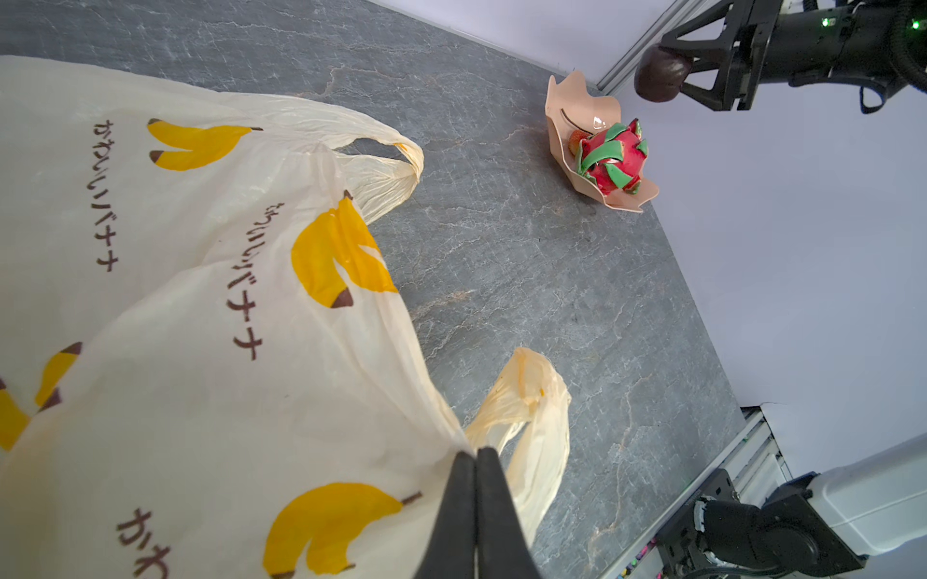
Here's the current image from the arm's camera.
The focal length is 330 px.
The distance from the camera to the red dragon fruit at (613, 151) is 18.7 in.
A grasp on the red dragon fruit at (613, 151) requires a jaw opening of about 4.5 in.
